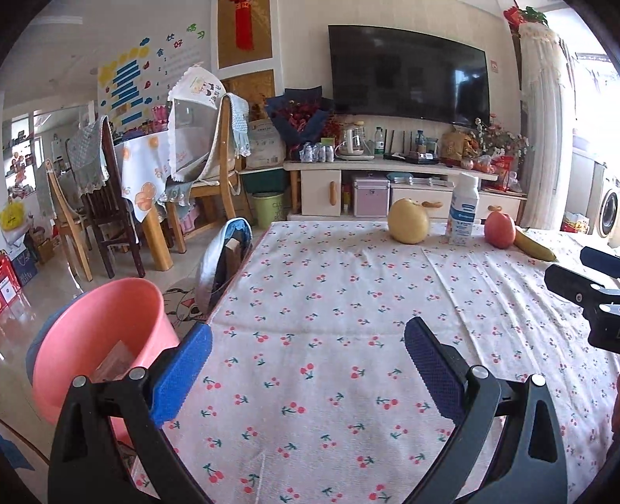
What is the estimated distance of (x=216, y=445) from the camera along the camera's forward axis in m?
0.133

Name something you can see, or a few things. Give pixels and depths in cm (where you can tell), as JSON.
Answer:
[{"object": "blue-white cover", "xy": [211, 265], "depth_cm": 39.4}, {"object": "cherry-print tablecloth", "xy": [351, 304], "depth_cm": 28.3}, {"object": "pink trash bucket", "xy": [96, 336]}]

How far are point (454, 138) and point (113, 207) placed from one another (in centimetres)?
223.1

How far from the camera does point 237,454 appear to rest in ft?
0.418

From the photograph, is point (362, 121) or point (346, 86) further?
point (362, 121)

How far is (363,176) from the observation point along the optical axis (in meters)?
1.399

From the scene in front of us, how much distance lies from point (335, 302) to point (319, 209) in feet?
4.031

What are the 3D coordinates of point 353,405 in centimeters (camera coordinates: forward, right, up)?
(16.8, 3.7, -12.7)

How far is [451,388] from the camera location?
0.062 metres

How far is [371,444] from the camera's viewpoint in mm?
134

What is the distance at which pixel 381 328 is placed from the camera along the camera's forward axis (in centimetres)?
24.4

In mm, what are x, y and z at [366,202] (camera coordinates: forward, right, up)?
(1382, 333, 297)

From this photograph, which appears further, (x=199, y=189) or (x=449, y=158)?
(x=449, y=158)

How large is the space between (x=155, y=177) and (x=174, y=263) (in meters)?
0.541

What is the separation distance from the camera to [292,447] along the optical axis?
5.37 inches

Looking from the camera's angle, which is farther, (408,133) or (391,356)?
(408,133)

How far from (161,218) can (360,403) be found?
4.851 ft

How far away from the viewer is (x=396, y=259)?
0.372m
